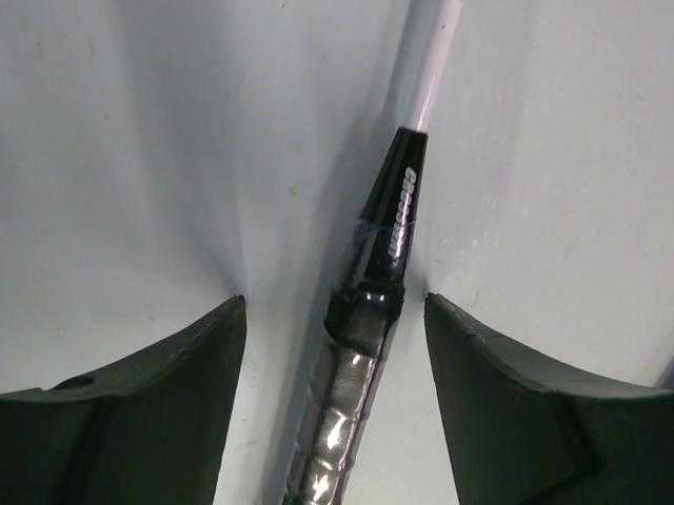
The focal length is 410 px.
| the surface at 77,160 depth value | 13 centimeters |
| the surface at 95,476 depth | 6 centimeters |
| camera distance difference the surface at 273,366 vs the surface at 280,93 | 4 centimeters |
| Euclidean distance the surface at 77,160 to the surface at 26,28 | 4 centimeters |
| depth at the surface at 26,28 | 12 centimeters |
